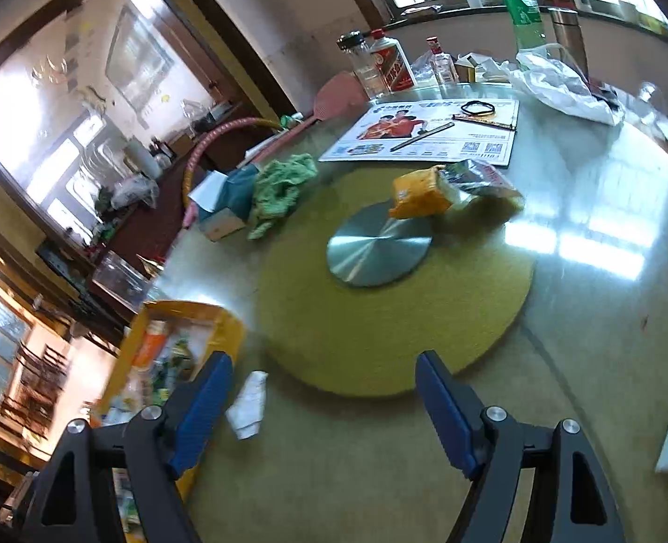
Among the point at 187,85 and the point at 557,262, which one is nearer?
the point at 557,262

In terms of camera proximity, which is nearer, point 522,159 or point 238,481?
point 238,481

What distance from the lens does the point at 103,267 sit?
45.5cm

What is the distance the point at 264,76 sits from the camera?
144.5cm

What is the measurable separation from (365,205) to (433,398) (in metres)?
0.294

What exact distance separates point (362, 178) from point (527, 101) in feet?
1.110

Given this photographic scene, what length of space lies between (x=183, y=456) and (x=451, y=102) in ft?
1.901

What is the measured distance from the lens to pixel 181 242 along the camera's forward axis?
574mm

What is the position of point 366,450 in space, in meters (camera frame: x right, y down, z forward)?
(0.028, 0.146, 0.202)

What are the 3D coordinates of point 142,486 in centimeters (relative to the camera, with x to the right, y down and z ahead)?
(-4.4, 4.9, 4.1)

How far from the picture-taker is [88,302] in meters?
0.978

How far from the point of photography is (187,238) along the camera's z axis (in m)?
0.574

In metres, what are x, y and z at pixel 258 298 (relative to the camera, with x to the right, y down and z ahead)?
(-0.093, 0.033, 0.344)

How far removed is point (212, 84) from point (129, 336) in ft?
5.256

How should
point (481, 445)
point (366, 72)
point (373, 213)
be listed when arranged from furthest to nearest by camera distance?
point (366, 72) > point (373, 213) > point (481, 445)

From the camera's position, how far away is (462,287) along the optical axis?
23.4 centimetres

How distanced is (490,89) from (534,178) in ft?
0.992

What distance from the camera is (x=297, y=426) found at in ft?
0.789

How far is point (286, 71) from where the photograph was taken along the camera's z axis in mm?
1554

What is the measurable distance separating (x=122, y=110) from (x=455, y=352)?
5.606 feet

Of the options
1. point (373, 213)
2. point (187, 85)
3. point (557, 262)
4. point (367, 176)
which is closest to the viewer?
point (557, 262)

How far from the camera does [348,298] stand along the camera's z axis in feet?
0.929

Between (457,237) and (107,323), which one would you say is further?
(107,323)
